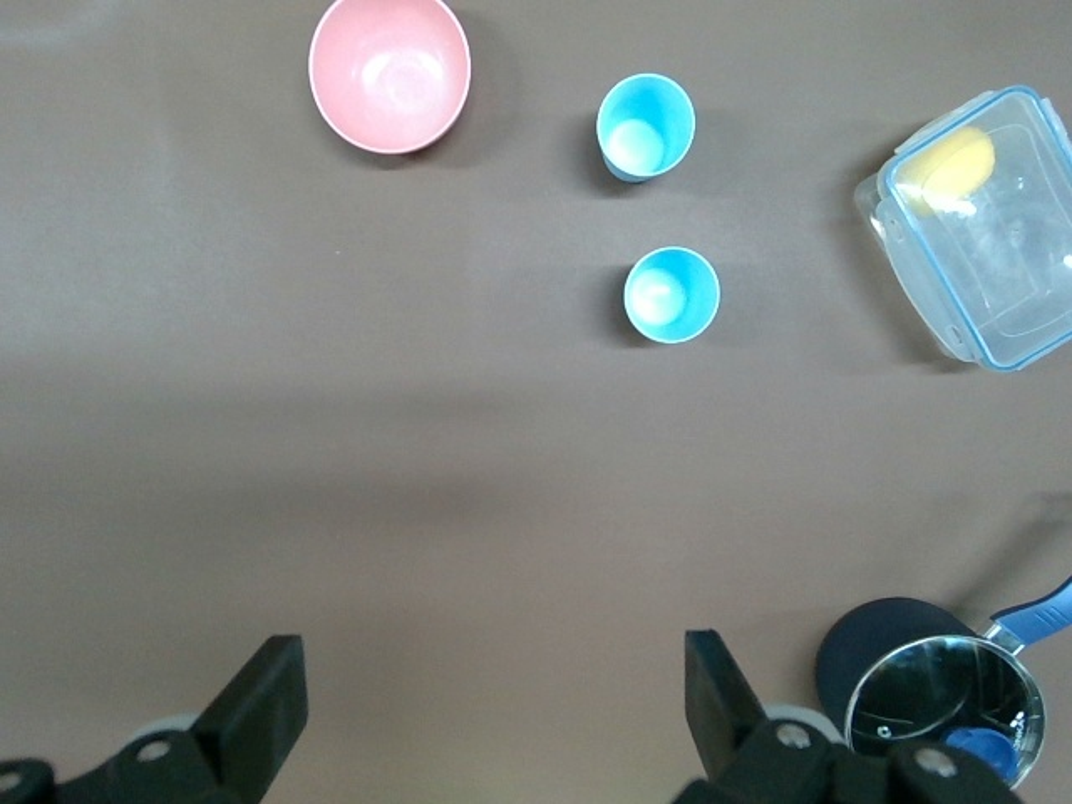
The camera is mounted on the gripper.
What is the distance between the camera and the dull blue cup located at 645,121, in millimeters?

579 millimeters

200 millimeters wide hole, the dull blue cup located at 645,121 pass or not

Yep

